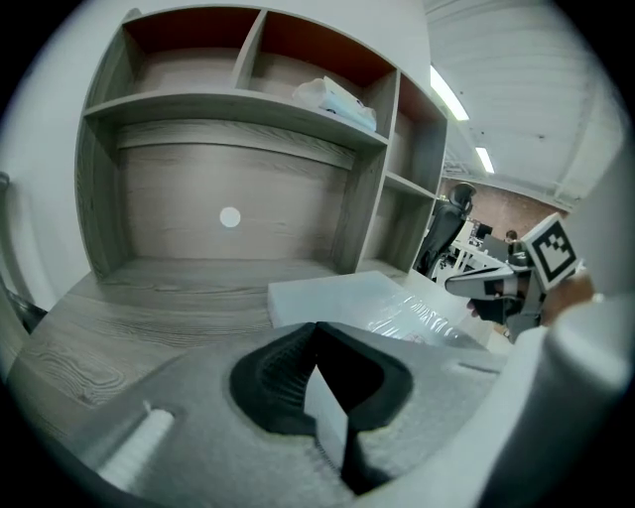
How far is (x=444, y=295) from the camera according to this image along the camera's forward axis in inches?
14.86

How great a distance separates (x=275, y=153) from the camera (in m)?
0.30

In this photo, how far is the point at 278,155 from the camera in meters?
0.30

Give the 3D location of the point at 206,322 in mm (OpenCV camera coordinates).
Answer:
(-165, 105, 181)

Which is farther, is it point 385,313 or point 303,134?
point 303,134

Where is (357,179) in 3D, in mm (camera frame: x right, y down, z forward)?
(101, -187, 353)

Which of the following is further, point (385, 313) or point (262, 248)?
point (262, 248)

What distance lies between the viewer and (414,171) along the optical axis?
0.44 meters

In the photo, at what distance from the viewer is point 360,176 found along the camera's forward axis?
0.34m

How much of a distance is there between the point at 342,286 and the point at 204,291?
0.25 meters

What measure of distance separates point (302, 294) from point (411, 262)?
439mm

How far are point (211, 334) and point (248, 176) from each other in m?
0.32

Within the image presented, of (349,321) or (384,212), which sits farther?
(384,212)

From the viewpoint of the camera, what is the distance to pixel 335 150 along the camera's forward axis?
332 millimetres

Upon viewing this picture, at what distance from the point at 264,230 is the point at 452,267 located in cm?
451.0

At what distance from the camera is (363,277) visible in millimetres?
287

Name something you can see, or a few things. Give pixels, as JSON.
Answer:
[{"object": "matte grey shell", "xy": [189, 416]}]

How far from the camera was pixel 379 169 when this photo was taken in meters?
0.29
